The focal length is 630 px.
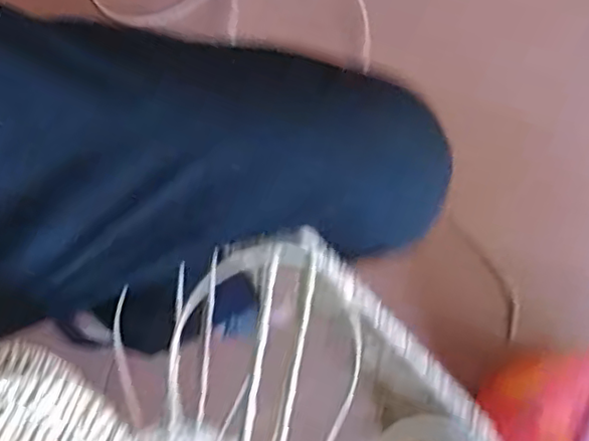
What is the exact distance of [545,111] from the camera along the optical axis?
892mm

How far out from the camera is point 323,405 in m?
0.46

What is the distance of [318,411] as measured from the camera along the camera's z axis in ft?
1.50

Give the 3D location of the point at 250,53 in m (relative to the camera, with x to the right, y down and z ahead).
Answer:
(-0.028, -0.104, 0.384)

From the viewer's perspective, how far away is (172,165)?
346 mm

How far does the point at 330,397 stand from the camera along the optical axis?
18.16 inches

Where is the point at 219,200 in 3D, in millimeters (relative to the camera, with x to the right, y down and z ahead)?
(-43, -12, 350)

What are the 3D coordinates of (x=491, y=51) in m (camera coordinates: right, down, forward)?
(0.247, -0.221, 0.846)

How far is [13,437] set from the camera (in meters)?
0.29

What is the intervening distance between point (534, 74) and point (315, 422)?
23.32 inches

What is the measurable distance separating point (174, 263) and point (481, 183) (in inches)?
28.11

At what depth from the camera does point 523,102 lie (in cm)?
89.4

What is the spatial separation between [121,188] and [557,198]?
0.77 meters

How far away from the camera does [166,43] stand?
373 mm

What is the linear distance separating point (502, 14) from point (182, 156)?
1.939 ft

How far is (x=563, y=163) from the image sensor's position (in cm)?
93.1
